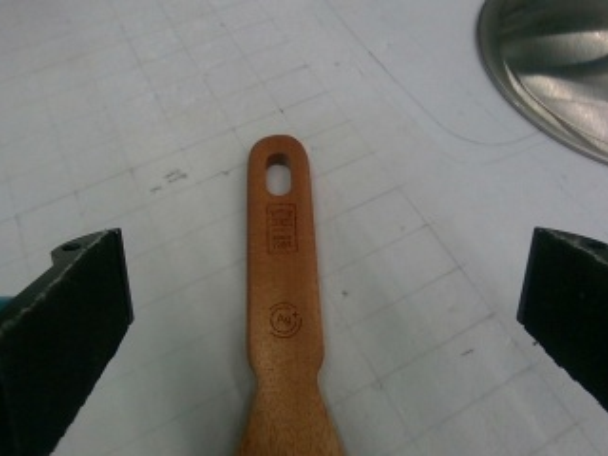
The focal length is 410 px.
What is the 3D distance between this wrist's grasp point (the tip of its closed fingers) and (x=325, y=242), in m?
0.04

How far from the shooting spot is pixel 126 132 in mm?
178

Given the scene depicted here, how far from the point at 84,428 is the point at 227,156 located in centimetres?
11.1

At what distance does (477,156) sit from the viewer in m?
0.18

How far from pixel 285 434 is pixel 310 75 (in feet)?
0.51

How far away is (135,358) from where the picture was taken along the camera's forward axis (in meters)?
0.14

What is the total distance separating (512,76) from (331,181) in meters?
0.10

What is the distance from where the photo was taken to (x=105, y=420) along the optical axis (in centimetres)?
12.6

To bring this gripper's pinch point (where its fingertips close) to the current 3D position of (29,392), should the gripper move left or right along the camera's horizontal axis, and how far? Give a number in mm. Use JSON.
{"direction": "left", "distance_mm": 43}

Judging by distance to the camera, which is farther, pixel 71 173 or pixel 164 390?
pixel 71 173

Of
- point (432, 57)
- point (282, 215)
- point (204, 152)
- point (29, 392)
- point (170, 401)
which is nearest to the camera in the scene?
point (29, 392)

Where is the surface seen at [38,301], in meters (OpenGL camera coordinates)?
(-0.041, -0.011, -0.062)

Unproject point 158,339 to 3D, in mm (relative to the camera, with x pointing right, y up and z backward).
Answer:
(-50, -38, -138)

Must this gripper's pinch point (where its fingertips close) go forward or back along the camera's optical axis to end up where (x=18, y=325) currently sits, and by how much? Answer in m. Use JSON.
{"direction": "back", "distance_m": 0.055}

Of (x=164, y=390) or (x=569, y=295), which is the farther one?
(x=164, y=390)

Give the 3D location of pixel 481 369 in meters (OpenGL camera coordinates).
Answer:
(0.058, -0.047, -0.139)

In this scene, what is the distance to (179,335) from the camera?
0.14 m

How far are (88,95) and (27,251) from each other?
0.08 metres

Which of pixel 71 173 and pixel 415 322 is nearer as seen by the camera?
pixel 415 322

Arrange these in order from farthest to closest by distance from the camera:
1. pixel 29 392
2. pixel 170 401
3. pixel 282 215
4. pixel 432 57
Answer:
1. pixel 432 57
2. pixel 282 215
3. pixel 170 401
4. pixel 29 392

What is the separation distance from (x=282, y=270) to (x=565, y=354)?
8.4cm

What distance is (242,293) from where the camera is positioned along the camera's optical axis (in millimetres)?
147

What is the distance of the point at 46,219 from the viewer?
15.7cm

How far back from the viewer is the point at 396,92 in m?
0.19

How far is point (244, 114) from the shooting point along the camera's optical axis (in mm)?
184

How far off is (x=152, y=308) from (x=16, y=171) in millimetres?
89

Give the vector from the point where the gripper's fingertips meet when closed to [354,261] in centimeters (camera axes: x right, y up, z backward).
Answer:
(1.6, -0.6, -4.2)
